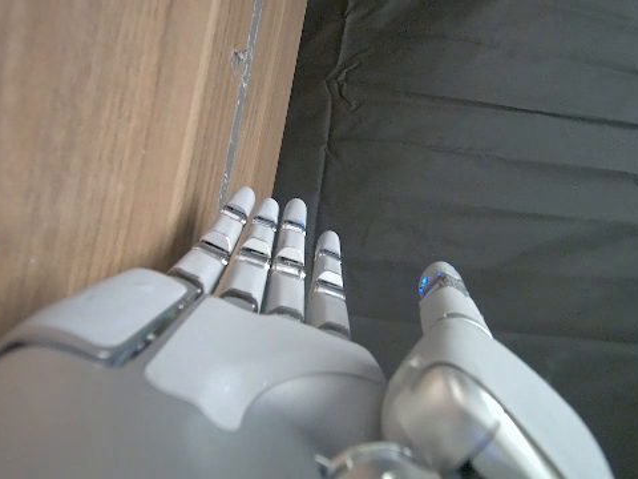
Operator: The point at (265, 367) is how far from the camera, in centimetres?
Robot: 6.3 cm
Operator: The point at (542, 244) is how far from the camera, in centimetres?
Robot: 54.9 cm
Operator: The point at (573, 111) is how far from the camera, in centimetres?
Robot: 56.6 cm
Operator: The point at (616, 121) is how far from the camera, in centimetres?
Robot: 56.9 cm
Operator: The point at (628, 430) is how far from the camera, in centimetres?
Robot: 55.2 cm
